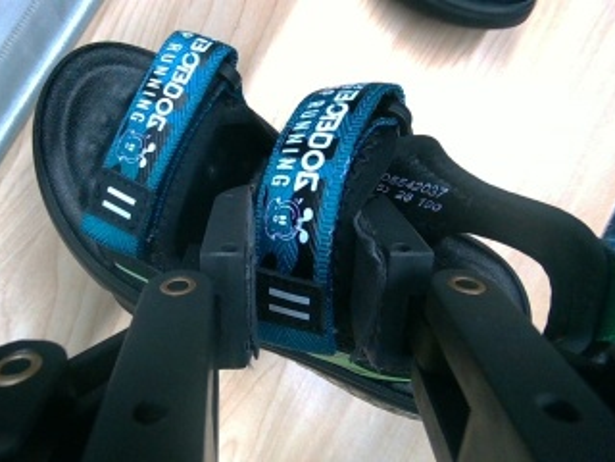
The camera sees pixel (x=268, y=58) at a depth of 21.5 centimeters.
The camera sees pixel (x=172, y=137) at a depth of 11.6 centimeters.
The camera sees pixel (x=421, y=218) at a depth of 12.2 centimeters.
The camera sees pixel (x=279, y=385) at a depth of 21.0 centimeters.
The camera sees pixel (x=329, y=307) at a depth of 9.7 centimeters.
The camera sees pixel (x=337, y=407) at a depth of 21.5 centimeters.
